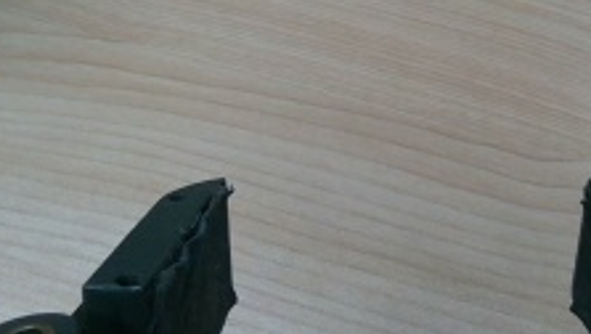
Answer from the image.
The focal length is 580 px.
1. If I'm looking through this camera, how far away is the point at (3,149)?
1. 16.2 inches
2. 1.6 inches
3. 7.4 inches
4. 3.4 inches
3
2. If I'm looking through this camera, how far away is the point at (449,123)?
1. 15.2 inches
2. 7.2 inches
2
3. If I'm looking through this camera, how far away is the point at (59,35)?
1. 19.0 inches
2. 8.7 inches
2
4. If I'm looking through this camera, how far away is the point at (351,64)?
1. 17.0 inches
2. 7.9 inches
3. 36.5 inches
2
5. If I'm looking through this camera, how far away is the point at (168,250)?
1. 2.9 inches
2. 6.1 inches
1
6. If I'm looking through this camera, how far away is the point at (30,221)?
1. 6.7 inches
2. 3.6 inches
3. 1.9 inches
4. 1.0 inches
1
